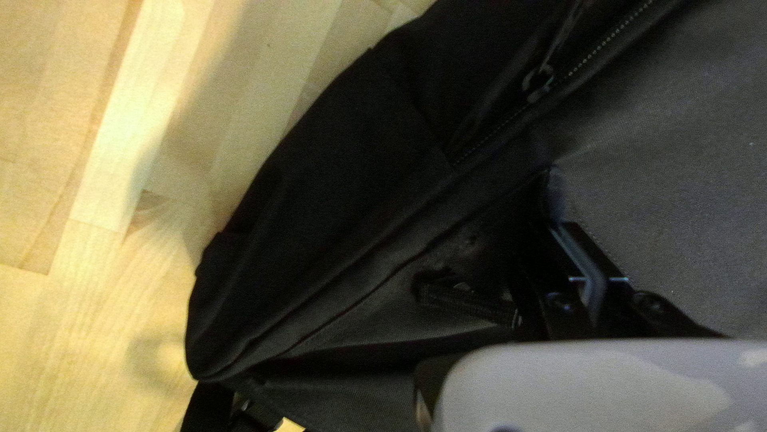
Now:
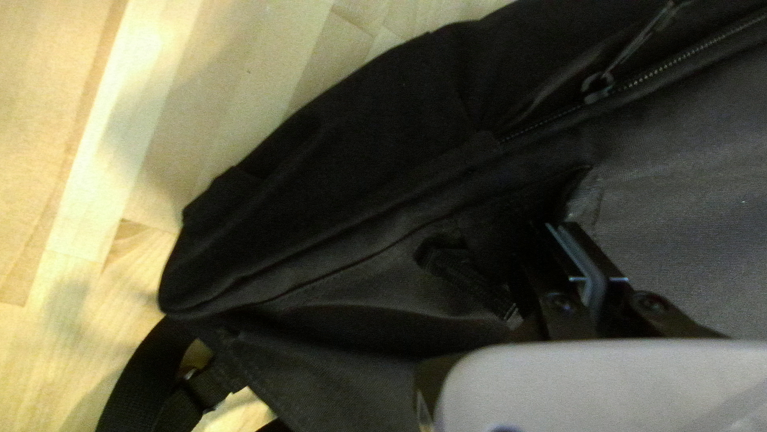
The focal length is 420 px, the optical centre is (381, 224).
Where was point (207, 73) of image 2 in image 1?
[229, 46]
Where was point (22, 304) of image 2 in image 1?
[45, 272]
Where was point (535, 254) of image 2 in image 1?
on the gripper
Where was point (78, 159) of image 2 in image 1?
[102, 129]
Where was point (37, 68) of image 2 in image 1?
[65, 38]
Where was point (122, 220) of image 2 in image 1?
[143, 191]
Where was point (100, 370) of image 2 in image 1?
[119, 341]
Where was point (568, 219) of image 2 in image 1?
moved
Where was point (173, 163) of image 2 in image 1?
[193, 135]
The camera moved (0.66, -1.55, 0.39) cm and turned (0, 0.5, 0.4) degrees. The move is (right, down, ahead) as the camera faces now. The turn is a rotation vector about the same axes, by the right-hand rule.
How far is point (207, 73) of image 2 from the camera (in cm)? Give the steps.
Match in image 1: (229, 46)
Lens distortion: small
With the camera's turn undone = (229, 46) rotated by (0, -0.5, -0.4) degrees = (224, 47)
Shift in y = 47 - 73 = -26 px
Pixels from centre = 47 - 224 = -177 px
Depth = (focal length * move down - pixels from centre * move ahead) / shift = (420 * (-1.55) - (-177) * 0.39) / (-26) = (-651 - (-69.03)) / (-26) = -581.97 / (-26) = 22.4 cm
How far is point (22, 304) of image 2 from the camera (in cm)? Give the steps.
Match in image 1: (45, 272)
Lens distortion: small
With the camera's turn undone = (45, 272) rotated by (0, -0.5, -0.4) degrees = (39, 275)
Shift in y = 275 - 304 = -29 px
Pixels from centre = 275 - 224 = 51 px
Depth = (focal length * move down - pixels from centre * move ahead) / shift = (420 * (-1.55) - 51 * 0.39) / (-29) = (-651 - 19.89) / (-29) = -670.89 / (-29) = 23.1 cm
